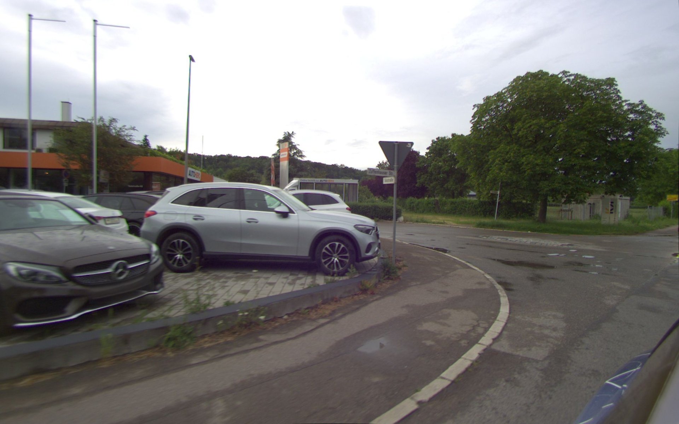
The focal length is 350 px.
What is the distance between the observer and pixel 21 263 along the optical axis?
3444mm

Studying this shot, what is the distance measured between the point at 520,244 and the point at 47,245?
13.9m

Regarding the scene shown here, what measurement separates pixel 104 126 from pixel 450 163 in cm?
4008

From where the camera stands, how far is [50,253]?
3559mm

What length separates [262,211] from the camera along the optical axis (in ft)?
21.1

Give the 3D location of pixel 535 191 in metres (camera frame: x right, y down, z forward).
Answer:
(12.52, -1.01, 21.90)

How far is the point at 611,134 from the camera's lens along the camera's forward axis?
22001mm

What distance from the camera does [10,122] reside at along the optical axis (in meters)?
29.0

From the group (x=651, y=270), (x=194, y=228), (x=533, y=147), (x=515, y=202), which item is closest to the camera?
(x=194, y=228)

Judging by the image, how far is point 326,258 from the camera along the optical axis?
6269mm

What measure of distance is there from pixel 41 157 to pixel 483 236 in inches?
1323

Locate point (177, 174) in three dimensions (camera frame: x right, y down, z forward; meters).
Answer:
(-15.84, -3.25, 35.31)

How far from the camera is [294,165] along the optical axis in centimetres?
6191

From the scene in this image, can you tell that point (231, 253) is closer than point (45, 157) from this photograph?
Yes

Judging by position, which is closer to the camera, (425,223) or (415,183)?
(425,223)

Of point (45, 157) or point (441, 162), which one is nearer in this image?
point (45, 157)

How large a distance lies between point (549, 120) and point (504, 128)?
2640 millimetres

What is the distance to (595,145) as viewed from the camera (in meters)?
20.0

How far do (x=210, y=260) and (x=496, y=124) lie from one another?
2215 centimetres

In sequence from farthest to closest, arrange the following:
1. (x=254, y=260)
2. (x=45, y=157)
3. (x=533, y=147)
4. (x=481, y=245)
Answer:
(x=45, y=157) > (x=533, y=147) > (x=481, y=245) > (x=254, y=260)

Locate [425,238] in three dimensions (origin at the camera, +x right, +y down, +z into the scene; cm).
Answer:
(382, 124, 1478)

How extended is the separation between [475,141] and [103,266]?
25823mm

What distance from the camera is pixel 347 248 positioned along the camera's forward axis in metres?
6.24
